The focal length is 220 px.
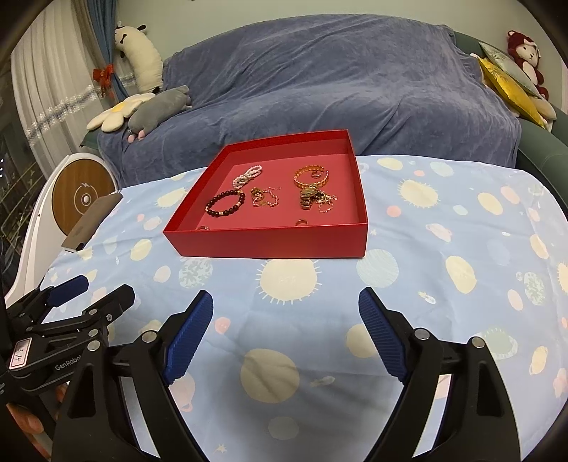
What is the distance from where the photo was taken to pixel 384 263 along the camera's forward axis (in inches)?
8.40

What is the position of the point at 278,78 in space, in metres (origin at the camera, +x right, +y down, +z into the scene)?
(-0.031, -0.782, 0.923)

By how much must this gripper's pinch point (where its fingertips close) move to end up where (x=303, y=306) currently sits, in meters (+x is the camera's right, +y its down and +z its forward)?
(0.017, 0.035, 0.070)

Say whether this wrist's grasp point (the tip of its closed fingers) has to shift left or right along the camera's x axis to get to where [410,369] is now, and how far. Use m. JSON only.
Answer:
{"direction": "right", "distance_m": 0.040}

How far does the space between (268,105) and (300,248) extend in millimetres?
746

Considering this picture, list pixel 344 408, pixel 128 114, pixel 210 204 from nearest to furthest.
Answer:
1. pixel 344 408
2. pixel 210 204
3. pixel 128 114

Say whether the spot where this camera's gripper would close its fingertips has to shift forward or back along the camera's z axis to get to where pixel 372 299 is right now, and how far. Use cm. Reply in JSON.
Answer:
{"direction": "back", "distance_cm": 3.7}

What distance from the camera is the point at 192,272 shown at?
253mm

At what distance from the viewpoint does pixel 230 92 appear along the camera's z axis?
1025mm

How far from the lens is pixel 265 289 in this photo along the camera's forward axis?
0.720ft

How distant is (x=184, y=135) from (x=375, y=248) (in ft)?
3.02

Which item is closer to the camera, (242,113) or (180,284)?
(180,284)

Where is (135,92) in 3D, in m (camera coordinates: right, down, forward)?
(-1.268, -1.178, 1.250)

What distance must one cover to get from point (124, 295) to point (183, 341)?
9.9 centimetres

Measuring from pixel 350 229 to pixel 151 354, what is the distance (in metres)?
0.18

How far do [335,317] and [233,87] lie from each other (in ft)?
4.15

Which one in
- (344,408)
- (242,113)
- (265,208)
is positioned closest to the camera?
(344,408)

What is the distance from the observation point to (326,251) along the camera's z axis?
8.63 inches

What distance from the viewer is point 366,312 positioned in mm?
97

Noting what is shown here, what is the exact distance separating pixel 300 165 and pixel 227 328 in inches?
11.40

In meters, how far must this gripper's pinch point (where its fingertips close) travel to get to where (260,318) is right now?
0.09

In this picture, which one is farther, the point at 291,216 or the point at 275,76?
the point at 275,76

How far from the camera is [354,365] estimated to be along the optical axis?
15.0 centimetres

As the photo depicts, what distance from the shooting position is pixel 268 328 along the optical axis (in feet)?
0.62

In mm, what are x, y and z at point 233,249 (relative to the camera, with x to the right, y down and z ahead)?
(-57, 21, 243)

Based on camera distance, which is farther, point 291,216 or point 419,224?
point 291,216

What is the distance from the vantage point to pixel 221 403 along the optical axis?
5.52 inches
